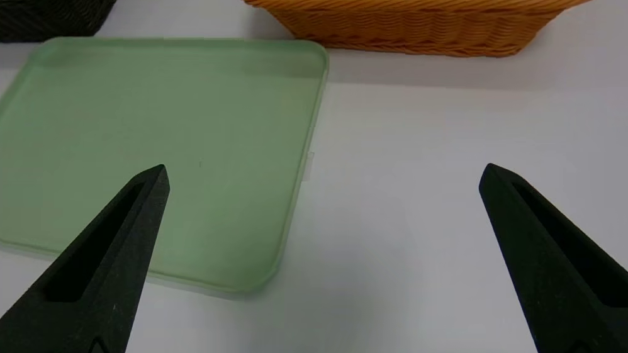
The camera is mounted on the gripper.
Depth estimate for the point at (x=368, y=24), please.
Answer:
0.380 metres
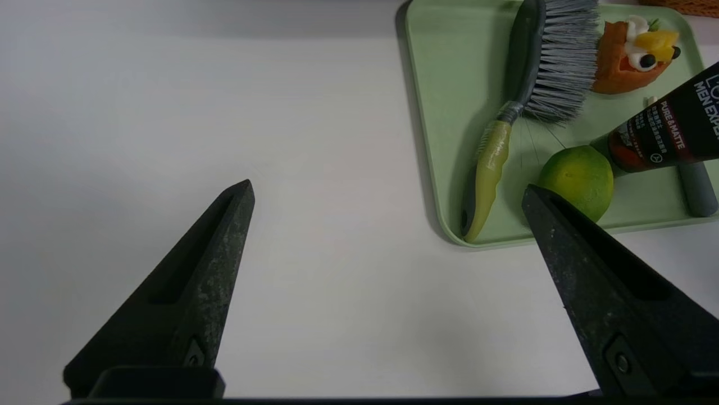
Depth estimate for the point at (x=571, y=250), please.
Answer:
0.098 metres
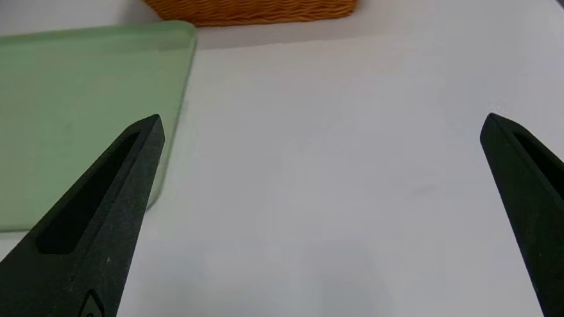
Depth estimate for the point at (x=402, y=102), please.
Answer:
0.368 metres
